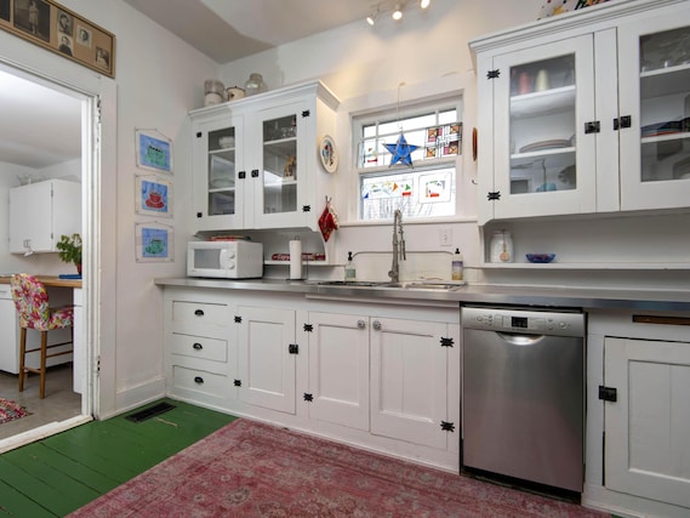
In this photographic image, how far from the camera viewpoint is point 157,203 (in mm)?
2673

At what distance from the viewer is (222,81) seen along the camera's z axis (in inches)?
127

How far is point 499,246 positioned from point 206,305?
1977 millimetres

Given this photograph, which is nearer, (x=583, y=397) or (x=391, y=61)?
(x=583, y=397)

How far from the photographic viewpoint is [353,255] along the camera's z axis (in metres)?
2.64

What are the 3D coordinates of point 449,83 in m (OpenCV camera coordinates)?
(0.69, -1.16, 2.39)

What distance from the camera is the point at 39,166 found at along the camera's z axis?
4.42 meters

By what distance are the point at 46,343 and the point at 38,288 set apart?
0.54 metres

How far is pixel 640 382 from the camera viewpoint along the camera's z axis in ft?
5.02

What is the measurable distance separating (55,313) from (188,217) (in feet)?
4.29

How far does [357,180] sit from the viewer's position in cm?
272

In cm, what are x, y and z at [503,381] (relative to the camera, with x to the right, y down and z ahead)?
(73, 56, 167)

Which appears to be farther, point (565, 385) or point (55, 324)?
point (55, 324)

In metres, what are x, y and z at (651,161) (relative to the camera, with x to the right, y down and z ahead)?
(1.44, -0.46, 1.74)

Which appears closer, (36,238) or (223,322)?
(223,322)

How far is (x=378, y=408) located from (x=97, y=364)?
72.9 inches

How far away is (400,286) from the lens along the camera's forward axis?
2.14 metres

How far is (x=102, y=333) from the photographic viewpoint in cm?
230

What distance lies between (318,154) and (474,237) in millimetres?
1181

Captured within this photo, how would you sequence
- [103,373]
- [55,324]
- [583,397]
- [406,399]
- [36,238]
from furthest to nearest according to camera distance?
[36,238]
[55,324]
[103,373]
[406,399]
[583,397]

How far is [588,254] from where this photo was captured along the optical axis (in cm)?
207

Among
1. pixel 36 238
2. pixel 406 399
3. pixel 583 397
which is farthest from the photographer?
pixel 36 238

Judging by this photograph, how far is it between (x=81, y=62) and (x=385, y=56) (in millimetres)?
2001
